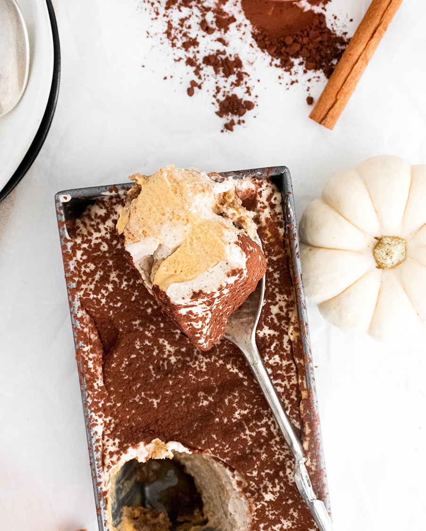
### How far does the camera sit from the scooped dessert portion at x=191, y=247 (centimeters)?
30.6 cm

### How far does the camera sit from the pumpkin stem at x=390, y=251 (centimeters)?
33.1 cm

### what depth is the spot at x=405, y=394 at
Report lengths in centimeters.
38.6 cm

